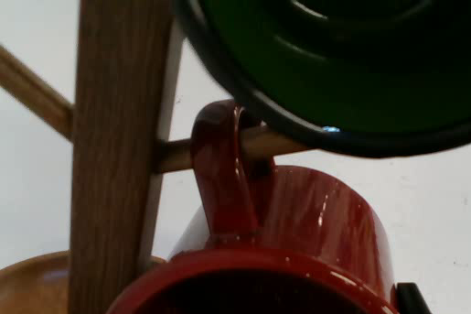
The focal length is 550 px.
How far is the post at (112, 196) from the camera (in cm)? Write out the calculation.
True size ≈ 2.3 cm
Opposite edges: (72, 194), (148, 198)
Apparent size = √((148 - 72)² + (198 - 194)²) = 76 px
Depth = focal length × true size / apparent size = 550 × 2.3 / 76 = 16.6 cm
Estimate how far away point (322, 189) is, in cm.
16.7
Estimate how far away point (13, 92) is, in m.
0.16
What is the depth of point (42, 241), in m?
0.32
